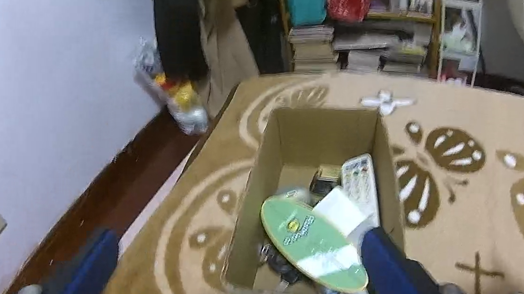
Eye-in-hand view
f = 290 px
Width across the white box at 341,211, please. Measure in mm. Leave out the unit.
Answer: 34
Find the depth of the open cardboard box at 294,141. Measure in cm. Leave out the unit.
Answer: 40.5
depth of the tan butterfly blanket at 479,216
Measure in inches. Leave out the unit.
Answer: 11.5
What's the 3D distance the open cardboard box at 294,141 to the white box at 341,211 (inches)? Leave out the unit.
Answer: 5.6
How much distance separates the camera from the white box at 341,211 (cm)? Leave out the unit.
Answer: 29.0
